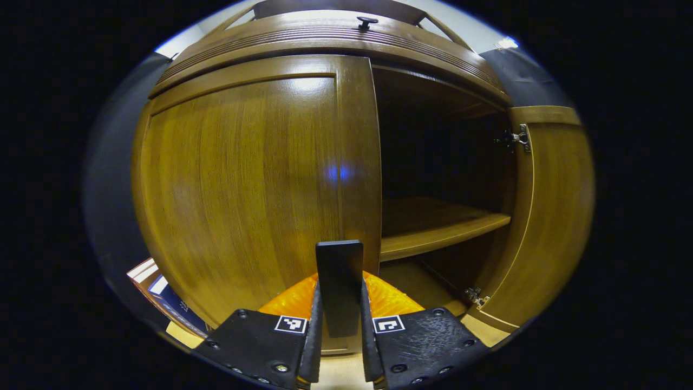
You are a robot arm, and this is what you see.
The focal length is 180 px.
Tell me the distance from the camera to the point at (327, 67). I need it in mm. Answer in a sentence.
The photo places the point at (327, 67) at a depth of 108 millimeters.

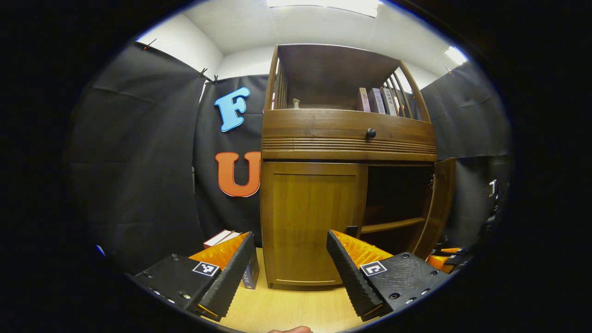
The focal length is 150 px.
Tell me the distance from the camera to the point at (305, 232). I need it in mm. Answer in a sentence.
The photo places the point at (305, 232) at a depth of 358 millimeters.

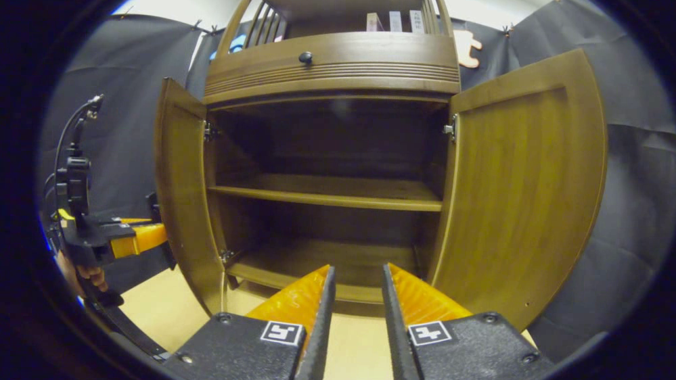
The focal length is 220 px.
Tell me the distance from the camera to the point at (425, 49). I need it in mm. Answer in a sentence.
The photo places the point at (425, 49) at a depth of 287 millimeters.

